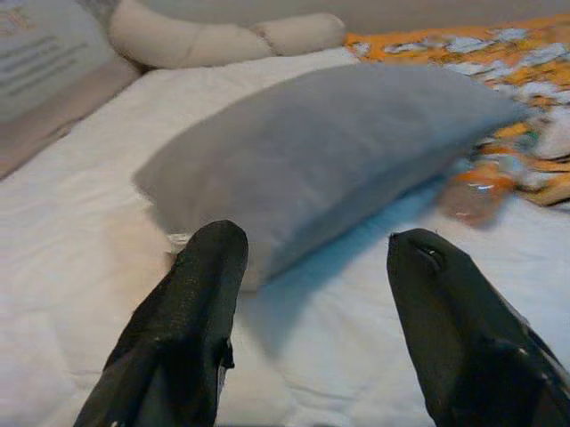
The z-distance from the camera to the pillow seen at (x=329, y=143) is 32 centimetres.
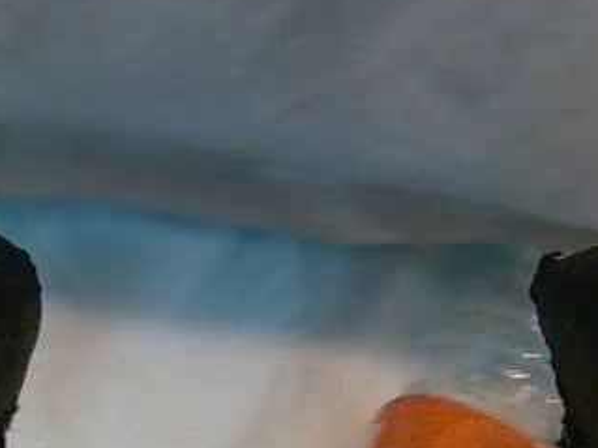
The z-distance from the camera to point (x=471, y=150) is 14 centimetres.
